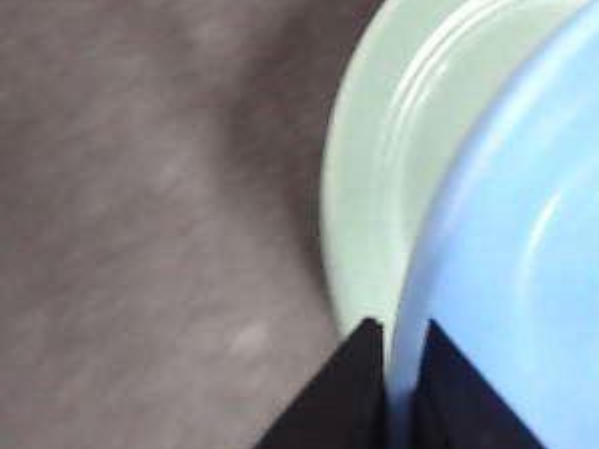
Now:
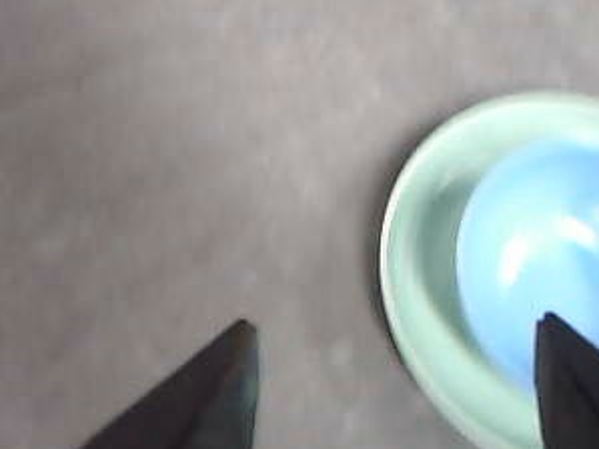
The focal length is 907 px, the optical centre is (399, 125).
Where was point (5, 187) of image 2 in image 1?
out of view
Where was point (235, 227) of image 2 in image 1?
[81, 93]
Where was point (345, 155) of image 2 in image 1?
out of view
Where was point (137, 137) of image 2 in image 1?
out of view
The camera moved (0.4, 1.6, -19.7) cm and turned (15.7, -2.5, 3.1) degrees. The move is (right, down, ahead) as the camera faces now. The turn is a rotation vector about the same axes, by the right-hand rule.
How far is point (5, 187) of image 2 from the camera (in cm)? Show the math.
Same point in image 1: out of view, so can't triangulate
Estimated depth ~ 44.1 cm
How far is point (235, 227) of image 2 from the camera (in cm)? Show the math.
Same point in image 1: (81, 93)
Lens distortion: small
With the camera's turn undone = (81, 93) rotated by (-15.7, 2.5, -3.1) degrees = (121, 361)
Disparity in y = 361 - 227 = 134 px
Pixels from centre = 361 - 125 = 236 px
Depth = (focal length * move down - pixels from centre * move ahead) / disparity = (907 * 1.6 - 236 * (-19.7)) / 134 = (1451.2 - (-4649.2)) / 134 = 6100.4 / 134 = 45.5 cm
